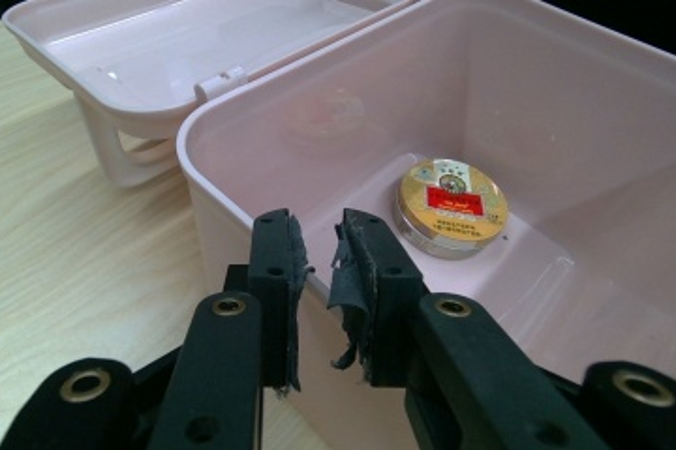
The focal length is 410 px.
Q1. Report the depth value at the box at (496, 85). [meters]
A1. approx. 0.255 m

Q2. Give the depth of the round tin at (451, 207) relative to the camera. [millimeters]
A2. approx. 261 mm

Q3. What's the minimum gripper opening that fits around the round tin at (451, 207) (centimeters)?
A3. approx. 6.8 cm

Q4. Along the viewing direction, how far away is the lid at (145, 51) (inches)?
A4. approx. 9.5 in

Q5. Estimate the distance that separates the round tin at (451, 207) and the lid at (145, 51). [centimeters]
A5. approx. 21.2 cm

